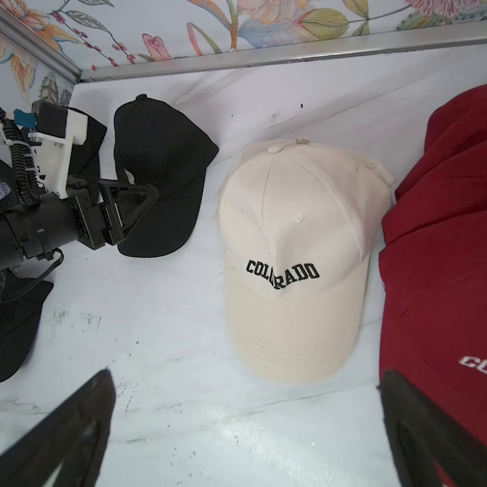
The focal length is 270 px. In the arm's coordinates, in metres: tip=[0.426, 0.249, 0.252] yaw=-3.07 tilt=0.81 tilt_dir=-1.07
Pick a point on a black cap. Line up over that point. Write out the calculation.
Black cap: at (164, 149)
Spot straight below the gripper: (328, 337)
Offset right in the image ≈ -0.203 m
Offset up in the image ≈ 0.227 m
Image right, in the arm's axes = (cos(yaw), sin(yaw)) = (cos(-3.07), sin(-3.07)) = (-0.997, -0.072)
Image up, in the arm's axes = (-sin(yaw), cos(yaw)) = (0.072, -0.997)
Move = offset right × image right + offset up × image up = -0.203 × (-0.997, -0.072) + 0.227 × (0.072, -0.997) = (0.219, -0.212) m
New position = tip + move = (0.426, 0.249) + (0.219, -0.212) = (0.645, 0.037) m
Length of the move = √(0.219² + (-0.212)²) = 0.305 m
Lined up already (within 0.02 m)? 0.305 ≥ 0.02, so no
